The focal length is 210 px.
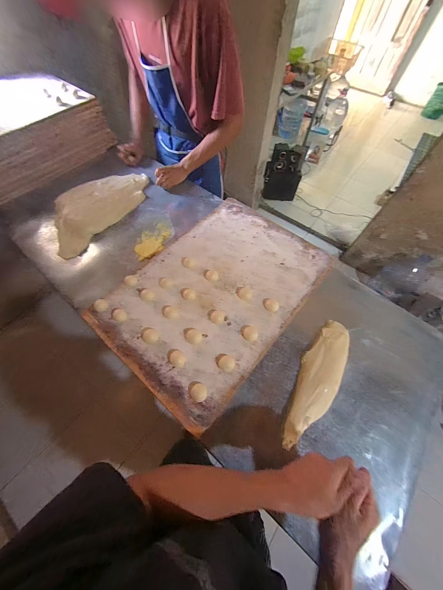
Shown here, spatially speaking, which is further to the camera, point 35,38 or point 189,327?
point 35,38

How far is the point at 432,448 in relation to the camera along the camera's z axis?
53.14 inches

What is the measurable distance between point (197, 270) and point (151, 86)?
2.262 ft

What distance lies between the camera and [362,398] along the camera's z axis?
51.6cm

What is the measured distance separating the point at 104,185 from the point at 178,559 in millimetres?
1008

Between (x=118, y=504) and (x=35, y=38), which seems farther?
(x=35, y=38)

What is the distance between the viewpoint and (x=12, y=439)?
1.199 metres

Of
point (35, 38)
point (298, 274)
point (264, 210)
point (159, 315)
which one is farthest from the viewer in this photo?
point (264, 210)

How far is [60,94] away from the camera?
85.8cm

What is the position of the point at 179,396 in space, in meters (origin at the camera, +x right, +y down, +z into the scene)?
(-0.092, 0.224, 0.471)

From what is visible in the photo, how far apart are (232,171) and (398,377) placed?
5.991 feet

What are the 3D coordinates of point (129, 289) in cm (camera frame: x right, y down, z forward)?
(-25.4, -1.5, 59.0)

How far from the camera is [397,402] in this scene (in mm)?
513

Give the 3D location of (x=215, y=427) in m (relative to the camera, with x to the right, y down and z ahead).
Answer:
(-0.013, 0.298, 0.479)

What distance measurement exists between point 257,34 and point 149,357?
173.5 cm

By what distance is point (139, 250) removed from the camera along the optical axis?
720 mm

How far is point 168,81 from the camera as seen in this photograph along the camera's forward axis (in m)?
0.703

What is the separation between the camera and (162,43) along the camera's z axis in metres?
0.630

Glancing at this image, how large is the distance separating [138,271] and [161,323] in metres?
0.184

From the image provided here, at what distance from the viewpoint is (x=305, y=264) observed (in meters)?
0.647

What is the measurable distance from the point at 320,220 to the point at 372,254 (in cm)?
60.4

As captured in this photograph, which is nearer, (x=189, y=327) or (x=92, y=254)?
(x=189, y=327)

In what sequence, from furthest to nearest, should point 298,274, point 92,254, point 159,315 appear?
point 92,254
point 298,274
point 159,315
